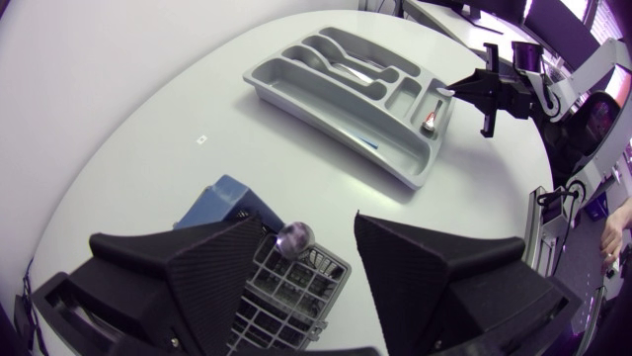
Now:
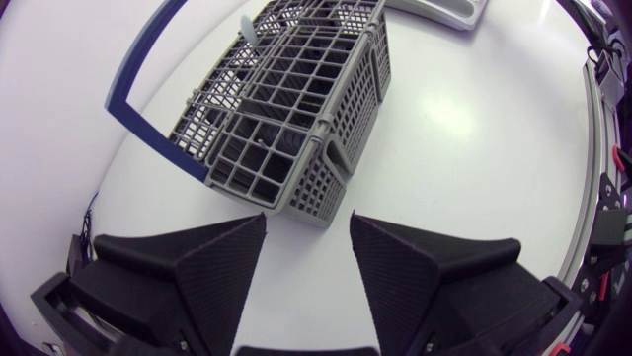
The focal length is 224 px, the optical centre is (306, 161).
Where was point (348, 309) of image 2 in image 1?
out of view
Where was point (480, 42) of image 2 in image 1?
[425, 196]
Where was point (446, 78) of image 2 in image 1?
hidden
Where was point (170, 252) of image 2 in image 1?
on the gripper
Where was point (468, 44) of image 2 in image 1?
[407, 200]
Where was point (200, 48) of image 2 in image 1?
[125, 131]
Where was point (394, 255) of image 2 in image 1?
on the gripper
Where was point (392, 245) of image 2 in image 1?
on the gripper
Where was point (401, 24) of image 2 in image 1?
[341, 170]
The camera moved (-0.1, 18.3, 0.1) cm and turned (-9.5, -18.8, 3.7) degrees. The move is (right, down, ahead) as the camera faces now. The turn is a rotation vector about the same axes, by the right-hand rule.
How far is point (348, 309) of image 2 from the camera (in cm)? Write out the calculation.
Match in image 1: out of view, so can't triangulate
Depth: about 18.5 cm
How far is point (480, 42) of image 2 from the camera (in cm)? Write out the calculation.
Match in image 1: (425, 196)
Lens distortion: too large to triangulate
Depth: about 23.7 cm
